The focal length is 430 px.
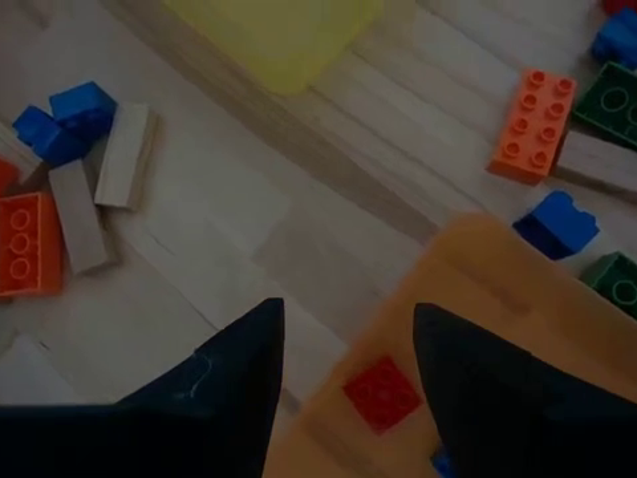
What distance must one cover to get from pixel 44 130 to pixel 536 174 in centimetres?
30.9

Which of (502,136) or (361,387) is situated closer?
(361,387)

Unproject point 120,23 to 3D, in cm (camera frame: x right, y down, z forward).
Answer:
(-15.0, -16.3, 32.5)

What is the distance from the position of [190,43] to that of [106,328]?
210mm

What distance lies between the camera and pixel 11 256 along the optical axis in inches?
10.83

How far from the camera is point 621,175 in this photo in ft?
0.841

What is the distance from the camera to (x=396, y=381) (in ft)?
0.787

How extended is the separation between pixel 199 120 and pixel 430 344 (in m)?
0.258

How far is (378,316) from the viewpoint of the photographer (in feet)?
0.874

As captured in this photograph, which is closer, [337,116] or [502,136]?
[502,136]

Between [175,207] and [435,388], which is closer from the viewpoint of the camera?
[435,388]

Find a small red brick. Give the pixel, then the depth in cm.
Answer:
[382, 391], 24.0 cm

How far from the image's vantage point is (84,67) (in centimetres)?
32.0

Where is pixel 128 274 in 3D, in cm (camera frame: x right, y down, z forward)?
(-12.7, 2.3, 28.7)

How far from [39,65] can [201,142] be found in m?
0.148

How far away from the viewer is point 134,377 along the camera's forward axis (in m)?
0.273

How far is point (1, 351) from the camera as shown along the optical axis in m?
0.285

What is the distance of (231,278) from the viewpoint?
280 mm
